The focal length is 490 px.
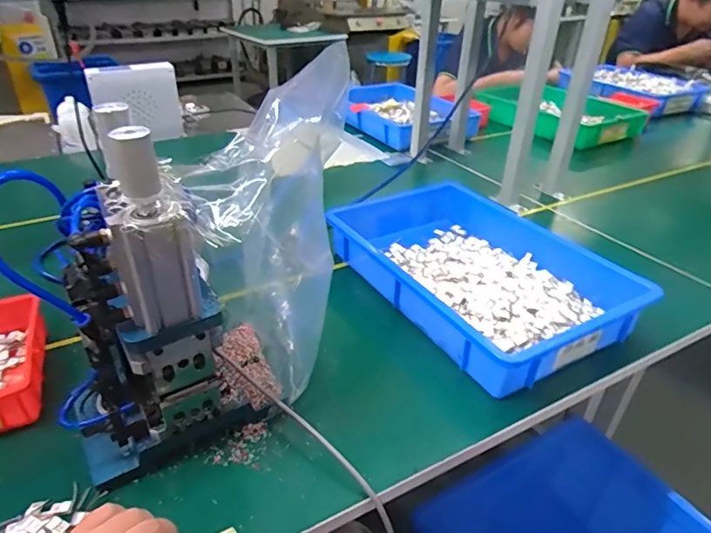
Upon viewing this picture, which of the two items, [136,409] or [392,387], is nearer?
[136,409]

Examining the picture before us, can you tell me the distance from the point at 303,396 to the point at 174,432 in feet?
0.53

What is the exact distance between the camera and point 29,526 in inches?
16.83

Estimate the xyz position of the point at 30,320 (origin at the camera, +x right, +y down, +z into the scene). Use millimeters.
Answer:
(-427, 70, 624)

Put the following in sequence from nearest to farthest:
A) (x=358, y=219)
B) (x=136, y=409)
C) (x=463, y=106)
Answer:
(x=136, y=409), (x=358, y=219), (x=463, y=106)

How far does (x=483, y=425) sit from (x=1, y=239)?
34.73 inches

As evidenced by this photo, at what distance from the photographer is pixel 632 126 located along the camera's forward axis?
1.38 metres

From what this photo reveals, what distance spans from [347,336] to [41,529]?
0.41 metres

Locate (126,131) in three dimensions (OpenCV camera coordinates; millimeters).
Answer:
(-169, -100, 353)

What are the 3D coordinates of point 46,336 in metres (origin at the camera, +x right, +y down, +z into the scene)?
(-0.406, 0.092, 0.624)

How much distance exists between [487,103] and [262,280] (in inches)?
43.26

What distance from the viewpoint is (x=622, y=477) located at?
847 mm

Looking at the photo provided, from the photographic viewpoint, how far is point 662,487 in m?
0.82

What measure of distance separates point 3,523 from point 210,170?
374 millimetres

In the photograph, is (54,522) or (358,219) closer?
(54,522)

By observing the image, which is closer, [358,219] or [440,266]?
[440,266]

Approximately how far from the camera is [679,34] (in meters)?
2.21

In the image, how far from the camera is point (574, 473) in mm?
879

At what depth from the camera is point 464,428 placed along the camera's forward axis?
1.831ft

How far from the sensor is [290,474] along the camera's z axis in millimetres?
498

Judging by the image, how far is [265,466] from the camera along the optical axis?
504 mm

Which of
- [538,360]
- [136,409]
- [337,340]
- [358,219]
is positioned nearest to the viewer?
[136,409]

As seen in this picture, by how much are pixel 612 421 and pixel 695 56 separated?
1.75 m
